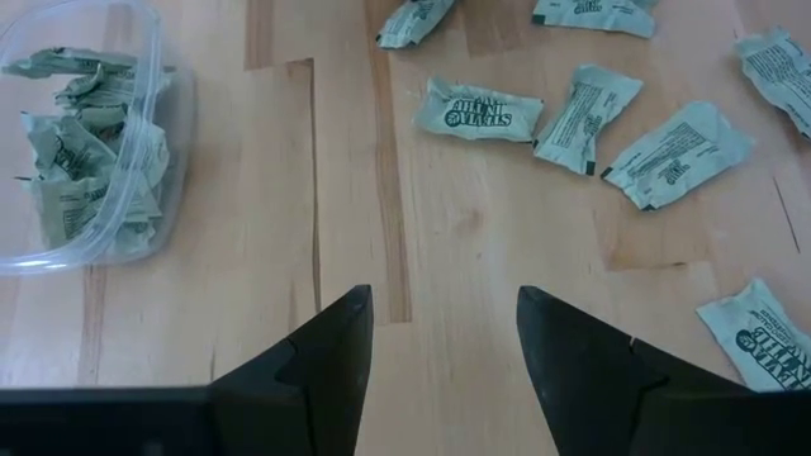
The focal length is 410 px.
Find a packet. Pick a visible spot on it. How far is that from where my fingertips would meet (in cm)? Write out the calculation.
Where the fingertips would meet: pixel (447, 303), depth ~ 11.0 cm
Packet: pixel (465, 112), depth ~ 20.5 cm
Forward = object depth - fingertip depth = 20.5 - 11.0 = 9.5 cm
Right of the fingertips ~ 1.8 cm
Down from the fingertips ~ -7.9 cm
Total distance = sqrt(forward**2 + right**2 + down**2) = sqrt(9.5**2 + 1.8**2 + (-7.9)**2) = 12.5 cm
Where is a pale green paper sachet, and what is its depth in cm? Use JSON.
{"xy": [603, 90], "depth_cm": 19.7}
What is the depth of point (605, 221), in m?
0.185
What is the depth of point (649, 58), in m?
0.202
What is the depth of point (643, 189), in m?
0.182
